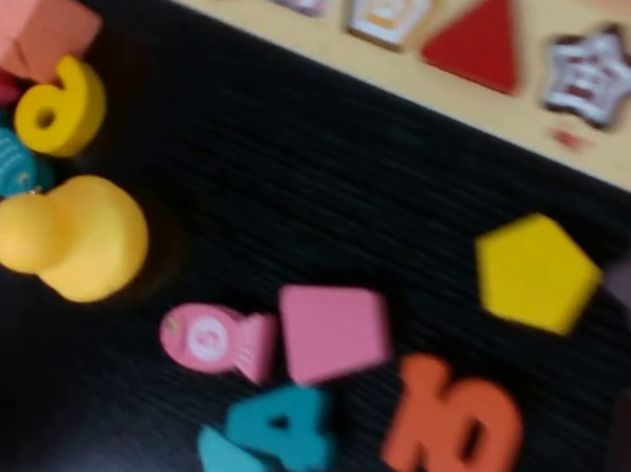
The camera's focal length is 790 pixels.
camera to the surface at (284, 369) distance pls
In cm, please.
30.2 cm.

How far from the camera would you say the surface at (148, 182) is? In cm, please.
33.2 cm.

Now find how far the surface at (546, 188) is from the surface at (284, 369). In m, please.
0.118 m.

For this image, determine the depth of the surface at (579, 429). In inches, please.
10.5 in.

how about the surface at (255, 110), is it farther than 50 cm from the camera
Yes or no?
No.

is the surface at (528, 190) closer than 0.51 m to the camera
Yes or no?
Yes.

